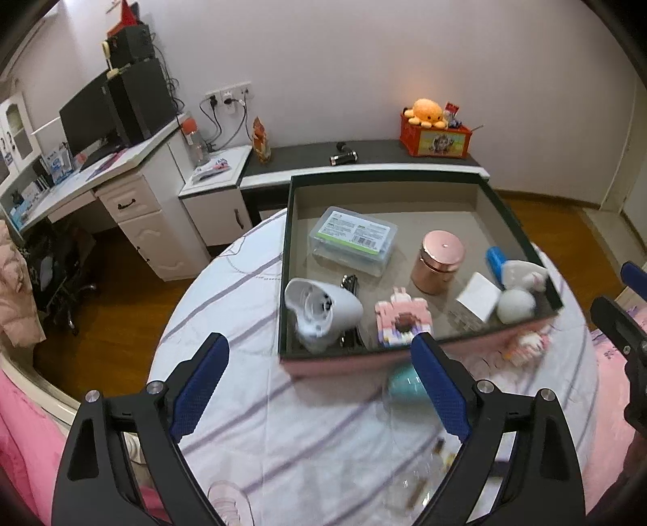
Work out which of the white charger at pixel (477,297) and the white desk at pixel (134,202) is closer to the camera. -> The white charger.
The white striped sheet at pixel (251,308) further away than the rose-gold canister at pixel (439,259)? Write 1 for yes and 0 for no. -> 1
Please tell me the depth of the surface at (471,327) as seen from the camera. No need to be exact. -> 21 centimetres.
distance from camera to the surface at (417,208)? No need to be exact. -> 33 centimetres.
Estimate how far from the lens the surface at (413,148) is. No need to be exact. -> 103 centimetres.
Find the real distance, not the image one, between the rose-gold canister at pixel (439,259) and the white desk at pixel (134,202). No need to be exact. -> 107 centimetres.
